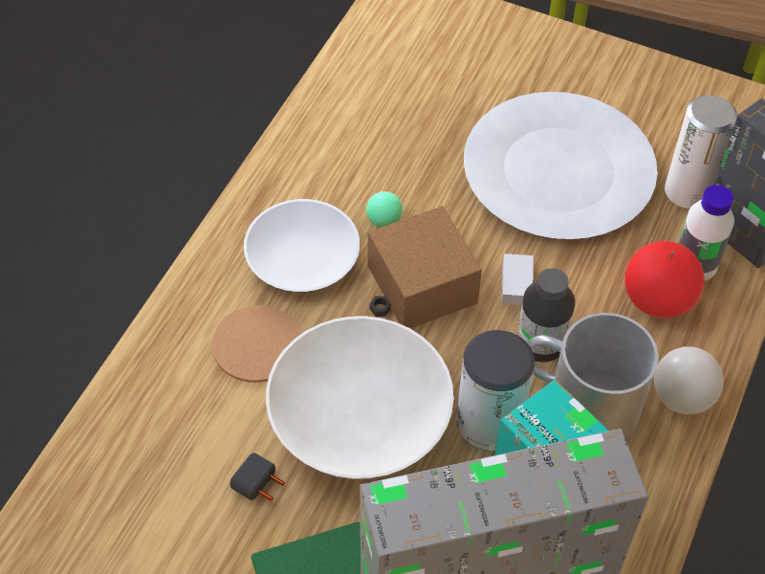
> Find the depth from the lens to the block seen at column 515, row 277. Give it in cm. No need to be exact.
140
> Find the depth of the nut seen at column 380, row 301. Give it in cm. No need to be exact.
140
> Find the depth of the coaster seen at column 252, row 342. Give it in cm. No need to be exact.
136
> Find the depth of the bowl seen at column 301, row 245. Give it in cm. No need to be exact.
144
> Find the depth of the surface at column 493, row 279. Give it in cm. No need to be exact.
142
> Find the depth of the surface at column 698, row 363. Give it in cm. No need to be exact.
128
